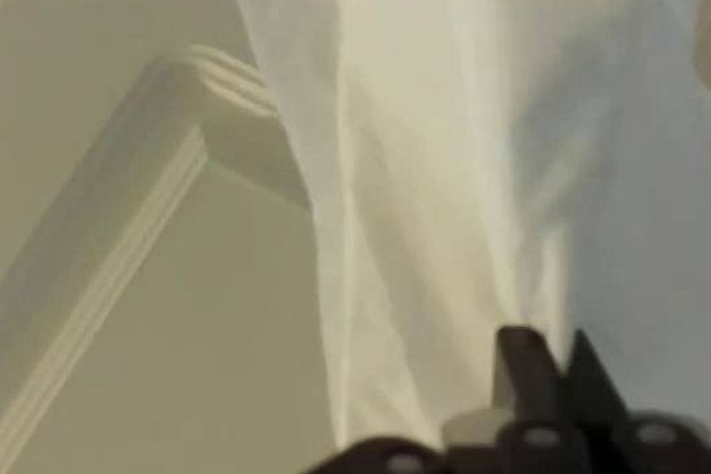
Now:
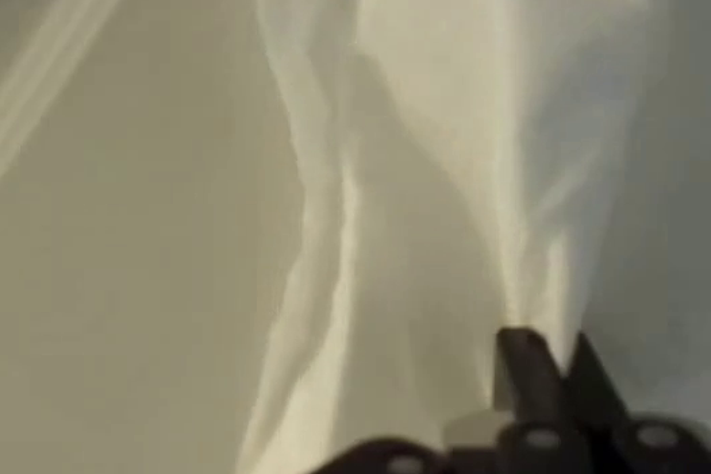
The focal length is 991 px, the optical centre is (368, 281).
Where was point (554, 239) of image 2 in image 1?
moved
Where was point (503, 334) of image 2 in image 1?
moved
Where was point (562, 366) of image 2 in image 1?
on the gripper
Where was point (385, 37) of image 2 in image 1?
out of view
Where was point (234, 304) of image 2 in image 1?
out of view
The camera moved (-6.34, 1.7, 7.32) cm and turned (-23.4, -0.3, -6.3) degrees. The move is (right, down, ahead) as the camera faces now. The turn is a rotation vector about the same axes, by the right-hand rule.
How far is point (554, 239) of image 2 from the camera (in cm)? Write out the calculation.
Same point in image 1: it moved, so can't triangulate
Estimated depth: about 15.9 cm
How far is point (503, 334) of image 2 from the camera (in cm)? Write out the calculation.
Same point in image 1: it moved, so can't triangulate
Estimated depth: about 16.4 cm
